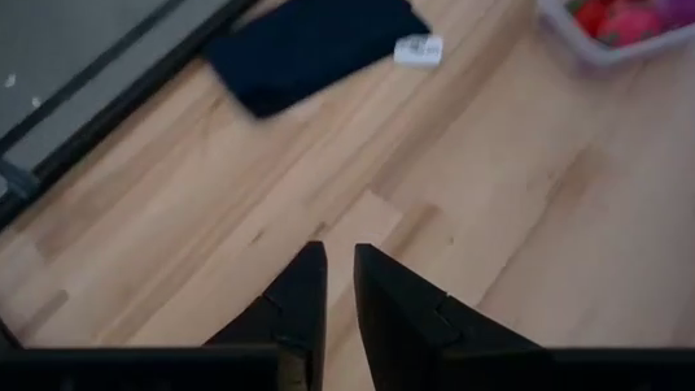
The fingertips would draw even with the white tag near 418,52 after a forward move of 39 centimetres.
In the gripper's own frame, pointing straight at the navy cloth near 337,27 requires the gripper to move up.
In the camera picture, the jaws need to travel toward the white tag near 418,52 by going up.
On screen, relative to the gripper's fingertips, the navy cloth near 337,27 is higher.
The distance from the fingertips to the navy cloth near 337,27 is 42 centimetres.
